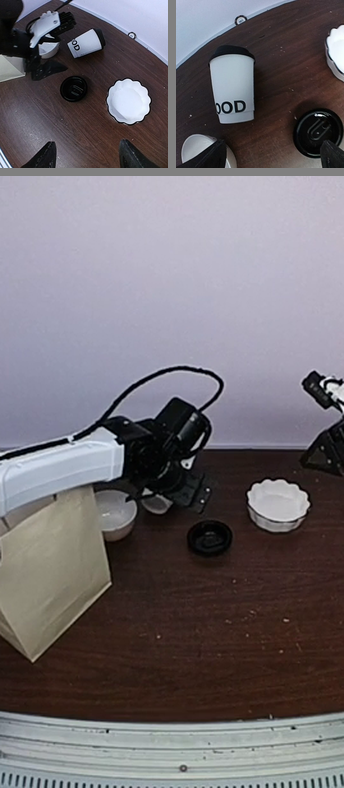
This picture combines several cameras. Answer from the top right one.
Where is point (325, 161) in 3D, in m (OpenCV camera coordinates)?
(0.054, 0.065, 0.073)

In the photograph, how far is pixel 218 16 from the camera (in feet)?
0.964

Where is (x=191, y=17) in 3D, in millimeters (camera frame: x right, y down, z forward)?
(-192, -181, 254)

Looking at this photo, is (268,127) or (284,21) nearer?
(268,127)

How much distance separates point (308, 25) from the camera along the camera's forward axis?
256mm

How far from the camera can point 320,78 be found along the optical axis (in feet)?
0.697

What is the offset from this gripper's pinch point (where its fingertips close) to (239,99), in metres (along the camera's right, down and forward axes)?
(-0.041, -0.034, 0.080)

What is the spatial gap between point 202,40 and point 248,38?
0.166 m

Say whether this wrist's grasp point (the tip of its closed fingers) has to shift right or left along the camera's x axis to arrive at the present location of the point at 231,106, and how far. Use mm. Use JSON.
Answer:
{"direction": "left", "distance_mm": 53}

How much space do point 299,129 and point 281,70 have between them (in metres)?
0.120

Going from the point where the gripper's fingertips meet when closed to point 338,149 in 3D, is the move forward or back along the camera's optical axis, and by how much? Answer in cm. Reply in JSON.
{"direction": "back", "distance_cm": 2.8}

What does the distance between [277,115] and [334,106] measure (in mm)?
114

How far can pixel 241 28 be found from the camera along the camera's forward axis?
0.991 feet

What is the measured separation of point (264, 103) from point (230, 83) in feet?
0.278

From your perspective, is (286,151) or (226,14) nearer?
(286,151)

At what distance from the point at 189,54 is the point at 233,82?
10.63 inches

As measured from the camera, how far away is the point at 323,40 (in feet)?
0.773

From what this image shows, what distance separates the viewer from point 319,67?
219 millimetres

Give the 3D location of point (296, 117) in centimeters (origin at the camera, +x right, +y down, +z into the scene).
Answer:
(6.7, 6.1, 20.4)

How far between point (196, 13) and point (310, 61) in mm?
317

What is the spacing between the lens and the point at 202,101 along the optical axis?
26.4 cm

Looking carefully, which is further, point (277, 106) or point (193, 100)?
point (193, 100)

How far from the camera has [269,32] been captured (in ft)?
0.900

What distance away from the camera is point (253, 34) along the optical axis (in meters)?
0.284

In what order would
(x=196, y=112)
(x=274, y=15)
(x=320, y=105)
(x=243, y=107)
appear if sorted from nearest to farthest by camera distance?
(x=243, y=107)
(x=320, y=105)
(x=196, y=112)
(x=274, y=15)

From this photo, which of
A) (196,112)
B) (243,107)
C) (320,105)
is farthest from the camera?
(196,112)

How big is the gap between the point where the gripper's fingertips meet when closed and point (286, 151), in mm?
126
